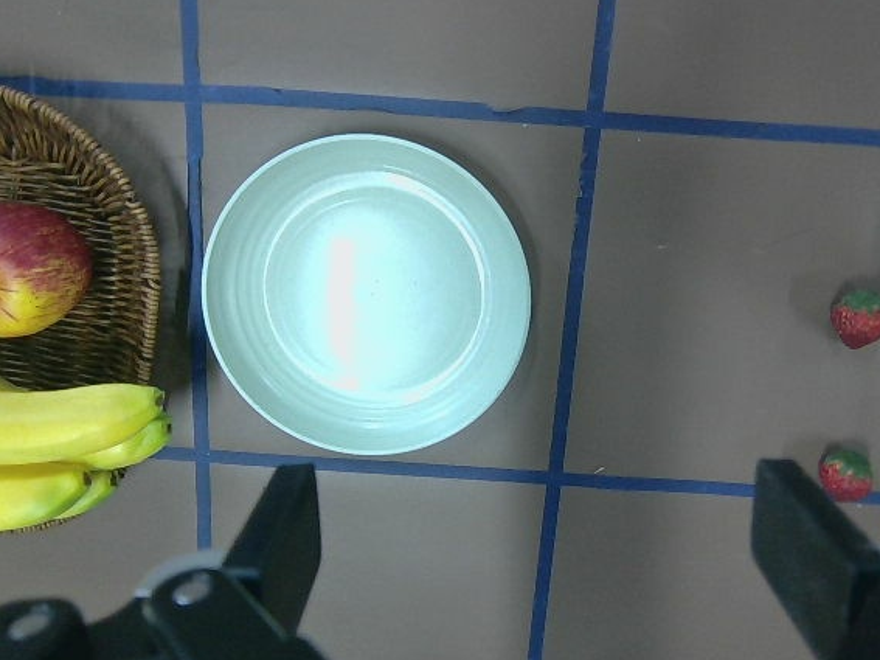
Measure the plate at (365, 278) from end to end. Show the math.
Physical size ≈ 19.6 cm
Opposite edges: (202, 294), (530, 294)
Size in the image = 530 - 202 = 328 px
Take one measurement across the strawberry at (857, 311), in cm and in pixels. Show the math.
Physical size ≈ 3.3 cm
Opposite edges: (851, 292), (869, 343)
Size in the image = sqrt((869 - 851)^2 + (343 - 292)^2) = 54 px
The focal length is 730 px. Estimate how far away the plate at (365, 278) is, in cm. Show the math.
Depth = focal length * physical size / size in the image = 730 * 19.6 / 328 = 43.6 cm
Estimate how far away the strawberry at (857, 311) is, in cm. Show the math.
Depth = focal length * physical size / size in the image = 730 * 3.3 / 54 = 44.6 cm
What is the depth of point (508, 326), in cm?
44.6
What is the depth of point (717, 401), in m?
0.476
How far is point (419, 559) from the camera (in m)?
0.509
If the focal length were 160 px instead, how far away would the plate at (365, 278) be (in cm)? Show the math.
Depth = focal length * physical size / size in the image = 160 * 19.6 / 328 = 9.6 cm
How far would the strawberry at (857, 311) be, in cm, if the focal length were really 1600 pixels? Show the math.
Depth = focal length * physical size / size in the image = 1600 * 3.3 / 54 = 97.8 cm
